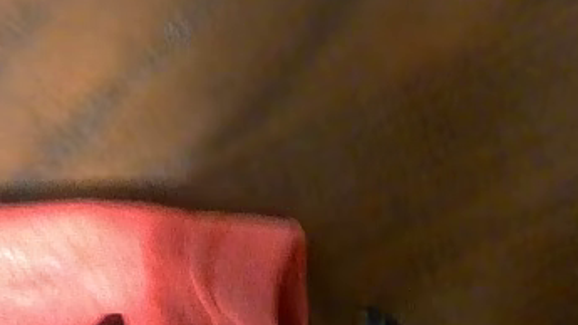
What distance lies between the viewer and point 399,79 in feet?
0.309

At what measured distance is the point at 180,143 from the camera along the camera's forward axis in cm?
10.5

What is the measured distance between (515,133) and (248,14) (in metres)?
0.050

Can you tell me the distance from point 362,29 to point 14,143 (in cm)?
7.8

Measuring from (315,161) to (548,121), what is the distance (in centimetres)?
3.8

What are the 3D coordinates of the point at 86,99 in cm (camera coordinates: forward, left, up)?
(10.9, 4.2, 1.3)

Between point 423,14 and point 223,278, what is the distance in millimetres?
58

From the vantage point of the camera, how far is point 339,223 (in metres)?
0.099

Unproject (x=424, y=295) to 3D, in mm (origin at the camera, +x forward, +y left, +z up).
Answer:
(97, -23, -23)

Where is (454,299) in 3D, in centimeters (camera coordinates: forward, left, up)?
(9.6, -2.8, -2.3)

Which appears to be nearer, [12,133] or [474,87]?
[474,87]

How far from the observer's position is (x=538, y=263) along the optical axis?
3.64 inches

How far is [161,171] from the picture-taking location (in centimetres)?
10.7

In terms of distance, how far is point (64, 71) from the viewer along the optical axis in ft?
0.359

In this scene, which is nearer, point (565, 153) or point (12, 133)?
point (565, 153)

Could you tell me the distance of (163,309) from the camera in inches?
4.06

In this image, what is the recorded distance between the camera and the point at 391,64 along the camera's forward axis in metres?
0.094

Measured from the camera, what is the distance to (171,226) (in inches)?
4.09

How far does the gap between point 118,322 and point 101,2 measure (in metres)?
0.062

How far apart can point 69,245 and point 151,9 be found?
0.165 feet
